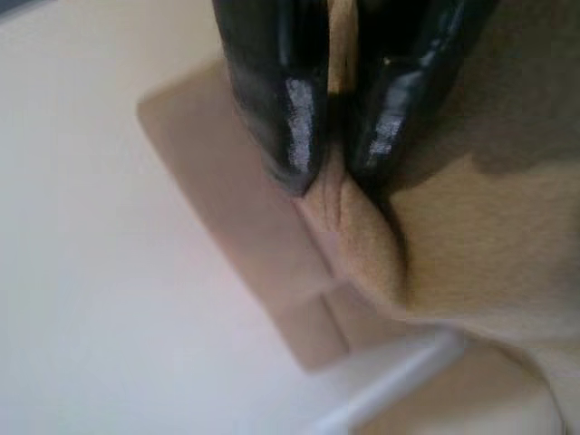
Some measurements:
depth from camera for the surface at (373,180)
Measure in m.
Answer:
Around 0.079 m.
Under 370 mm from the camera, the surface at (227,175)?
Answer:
no
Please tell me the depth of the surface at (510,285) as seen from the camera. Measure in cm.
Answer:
Estimated at 8.1 cm.
